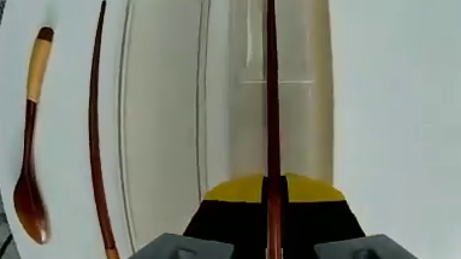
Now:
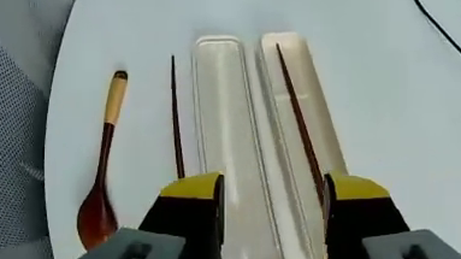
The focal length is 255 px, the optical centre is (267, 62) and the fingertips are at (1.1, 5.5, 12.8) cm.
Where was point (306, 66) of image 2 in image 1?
[316, 17]
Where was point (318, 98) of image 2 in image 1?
[324, 74]
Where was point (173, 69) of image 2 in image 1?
[102, 20]
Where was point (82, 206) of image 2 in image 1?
[16, 191]
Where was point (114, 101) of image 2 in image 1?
[36, 72]
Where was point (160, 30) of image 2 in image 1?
out of view
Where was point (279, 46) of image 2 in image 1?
out of view
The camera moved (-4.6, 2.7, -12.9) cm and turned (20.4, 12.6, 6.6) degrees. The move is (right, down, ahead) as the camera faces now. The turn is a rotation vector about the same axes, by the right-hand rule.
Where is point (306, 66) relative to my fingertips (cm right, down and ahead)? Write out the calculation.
Match in image 1: (316, 17)
Lens distortion: small
With the camera's turn undone = (316, 17) rotated by (-20.4, -12.6, -6.6) degrees = (259, 107)
Parallax in x = 259 - 306 = -47 px
Pixels from centre = 259 - 267 = -8 px
Depth = (focal length * move right - pixels from centre * move ahead) / parallax = (255 * (-4.6) - (-8) * (-12.9)) / (-47) = (-1173 - 103.2) / (-47) = -1276.2 / (-47) = 27.2 cm
Right of the camera = (x - centre x) * depth / focal length = (306 - 267) * 27.2 / 255 = 4.2 cm
Down from the camera = (y - centre y) * depth / focal length = (66 - 62) * 27.2 / 255 = 0.4 cm
Offset = (right, down, depth) - fingertips = (4.2, 0.4, 27.2) - (1.1, 5.5, 12.8) = (3.1, -5.1, 14.4) cm
Between the fingers? no
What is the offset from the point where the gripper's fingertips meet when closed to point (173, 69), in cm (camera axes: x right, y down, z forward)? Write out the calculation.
Match in image 1: (102, 20)
Lens distortion: too large to triangulate
Estimated depth ≈ 24.6 cm
Right of the camera ≈ -9.4 cm
Down from the camera ≈ 0.6 cm
Offset = (right, down, depth) - fingertips = (-9.4, 0.6, 24.6) - (1.1, 5.5, 12.8) = (-10.5, -4.9, 11.8) cm
Between the fingers? no
